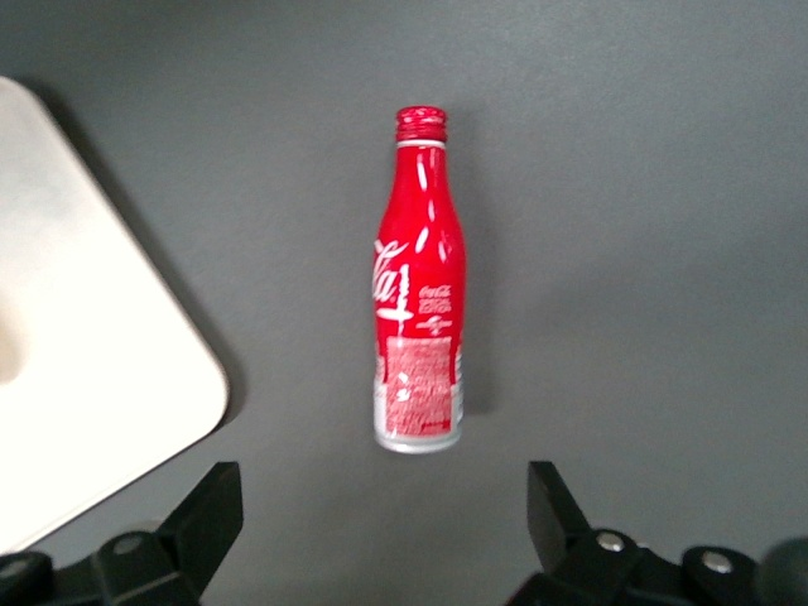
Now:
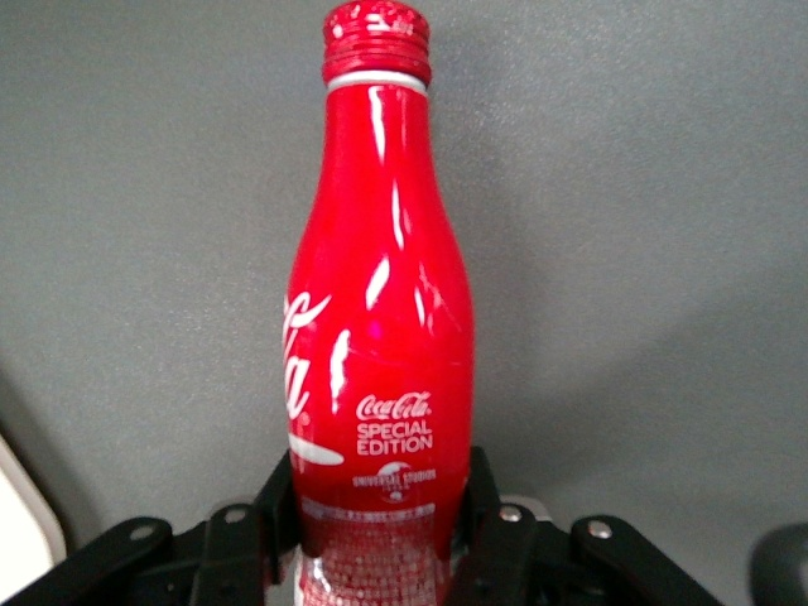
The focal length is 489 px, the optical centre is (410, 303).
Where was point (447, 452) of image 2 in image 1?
[449, 315]
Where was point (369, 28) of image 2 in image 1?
[420, 120]
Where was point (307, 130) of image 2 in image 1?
[375, 158]
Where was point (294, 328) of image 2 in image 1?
[383, 259]
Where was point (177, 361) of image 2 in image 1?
[297, 283]
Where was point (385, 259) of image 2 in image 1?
[425, 229]
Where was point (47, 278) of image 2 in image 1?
[221, 235]
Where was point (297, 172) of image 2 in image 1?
[369, 180]
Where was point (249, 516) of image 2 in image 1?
on the gripper
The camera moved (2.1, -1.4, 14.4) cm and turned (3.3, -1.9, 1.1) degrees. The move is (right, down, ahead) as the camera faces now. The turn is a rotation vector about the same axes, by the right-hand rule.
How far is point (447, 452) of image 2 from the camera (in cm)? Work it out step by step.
In image 1: (449, 315)
Lens distortion: small
Without the rotation = (449, 315) rotated by (-3.3, 1.9, -1.1) degrees = (466, 342)
Parallax in y = 342 - 452 = -110 px
Pixels from centre = 342 - 303 = 39 px
Depth = (focal length × move down - pixels from centre × move ahead) / parallax = (489 × (-1.4) - 39 × 14.4) / (-110) = (-684.6 - 561.6) / (-110) = -1246.2 / (-110) = 11.3 cm
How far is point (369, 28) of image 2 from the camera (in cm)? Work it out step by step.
In image 1: (420, 120)
Lens distortion: small
Without the rotation = (420, 120) rotated by (-3.3, 1.9, -1.1) degrees = (433, 151)
Parallax in y = 151 - 28 = 123 px
Pixels from centre = 151 - 303 = -152 px
Depth = (focal length × move down - pixels from centre × move ahead) / parallax = (489 × (-1.4) - (-152) × 14.4) / 123 = (-684.6 - (-2188.8)) / 123 = 1504.2 / 123 = 12.2 cm
